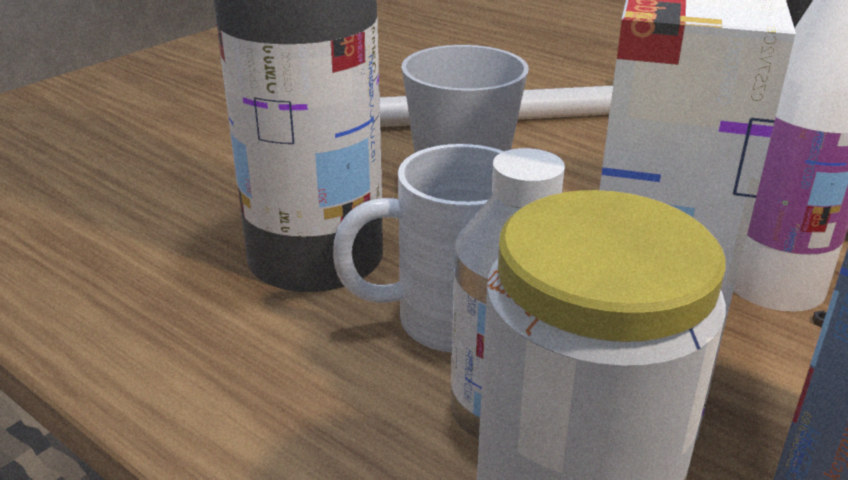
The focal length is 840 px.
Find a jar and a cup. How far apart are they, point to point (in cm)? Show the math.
Jar: pixel (598, 340), depth ~ 26.6 cm
Cup: pixel (459, 106), depth ~ 54.4 cm
Offset across the image ~ 12.2 cm
Depth offset = 54.4 - 26.6 = 27.8 cm
Total distance = sqrt(offset across the image**2 + depth offset**2) = sqrt(12.2**2 + 27.8**2) = 30.4 cm
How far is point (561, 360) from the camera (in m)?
0.269
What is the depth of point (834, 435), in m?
0.332
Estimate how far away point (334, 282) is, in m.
0.513
